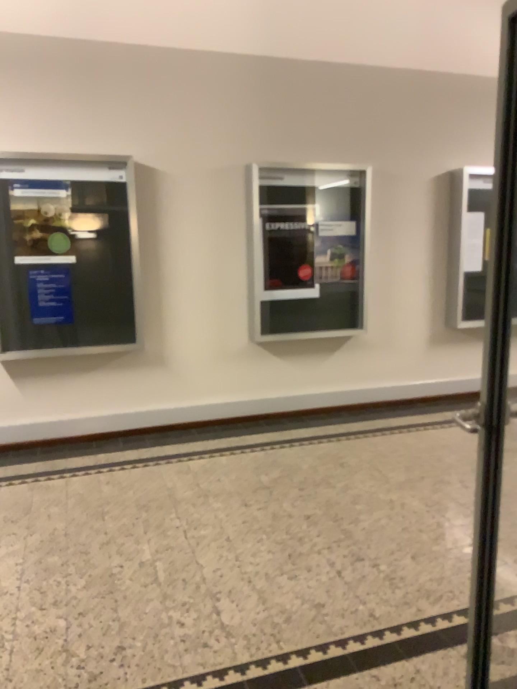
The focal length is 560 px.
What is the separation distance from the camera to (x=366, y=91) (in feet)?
16.2

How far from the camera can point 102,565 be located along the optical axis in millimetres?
2701

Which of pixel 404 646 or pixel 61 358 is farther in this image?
pixel 61 358

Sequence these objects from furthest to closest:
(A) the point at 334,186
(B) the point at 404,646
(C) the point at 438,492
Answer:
(A) the point at 334,186 > (C) the point at 438,492 > (B) the point at 404,646

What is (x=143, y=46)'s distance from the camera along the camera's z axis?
431cm

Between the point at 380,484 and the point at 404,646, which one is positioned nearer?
the point at 404,646

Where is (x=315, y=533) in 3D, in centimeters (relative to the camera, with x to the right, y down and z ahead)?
(31, 105, 300)

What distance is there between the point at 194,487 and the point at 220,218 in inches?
88.5

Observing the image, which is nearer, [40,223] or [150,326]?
[40,223]

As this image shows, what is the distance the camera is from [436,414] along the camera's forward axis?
493cm

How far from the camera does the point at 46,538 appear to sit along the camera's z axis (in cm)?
296

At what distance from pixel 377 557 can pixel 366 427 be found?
2.00 m

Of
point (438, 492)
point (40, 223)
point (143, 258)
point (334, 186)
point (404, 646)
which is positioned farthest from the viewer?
point (334, 186)

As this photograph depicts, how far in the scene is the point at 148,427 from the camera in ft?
15.4

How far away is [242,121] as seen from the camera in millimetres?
4633

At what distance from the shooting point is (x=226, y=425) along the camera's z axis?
481 cm

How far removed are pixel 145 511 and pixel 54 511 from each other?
0.53 meters

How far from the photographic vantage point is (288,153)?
480 centimetres

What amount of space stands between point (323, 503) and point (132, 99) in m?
3.29

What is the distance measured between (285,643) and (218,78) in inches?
160

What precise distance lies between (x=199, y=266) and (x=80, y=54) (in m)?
1.80

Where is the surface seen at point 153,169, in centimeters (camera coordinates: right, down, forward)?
(-82, -133, 446)

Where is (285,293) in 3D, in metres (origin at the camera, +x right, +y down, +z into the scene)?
(0.24, -0.38, 4.87)
